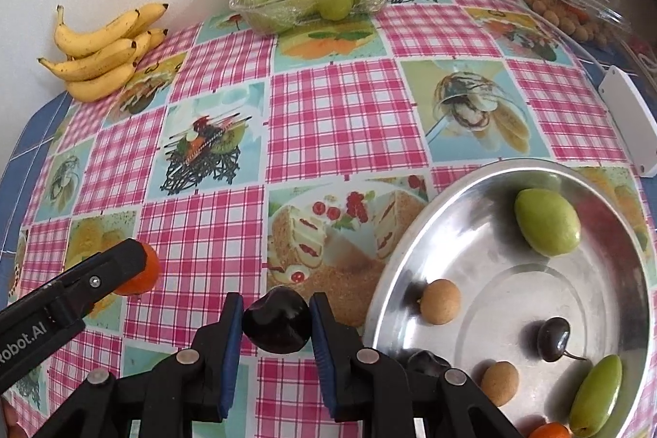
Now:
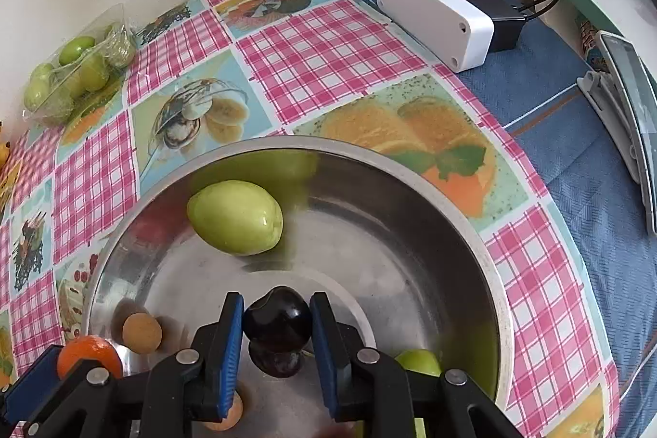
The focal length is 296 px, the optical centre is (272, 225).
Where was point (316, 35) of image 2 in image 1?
[565, 93]
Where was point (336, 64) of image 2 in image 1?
[581, 128]
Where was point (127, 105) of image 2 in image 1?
[393, 55]
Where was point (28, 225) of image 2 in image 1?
[207, 121]
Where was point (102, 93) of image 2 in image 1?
[339, 26]
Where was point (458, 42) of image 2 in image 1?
[650, 158]
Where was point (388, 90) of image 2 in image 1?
[611, 170]
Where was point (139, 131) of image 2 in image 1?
[417, 89]
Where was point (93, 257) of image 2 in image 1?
[354, 195]
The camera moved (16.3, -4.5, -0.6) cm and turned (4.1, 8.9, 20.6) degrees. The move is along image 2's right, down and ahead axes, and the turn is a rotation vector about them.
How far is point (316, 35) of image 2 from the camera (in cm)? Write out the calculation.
Same point in image 1: (565, 93)
Lens distortion: too large to triangulate
Depth by eye ≈ 21.2 cm
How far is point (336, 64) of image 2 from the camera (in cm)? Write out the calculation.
Same point in image 1: (581, 128)
Lens distortion: too large to triangulate
Depth by eye ≈ 19.7 cm
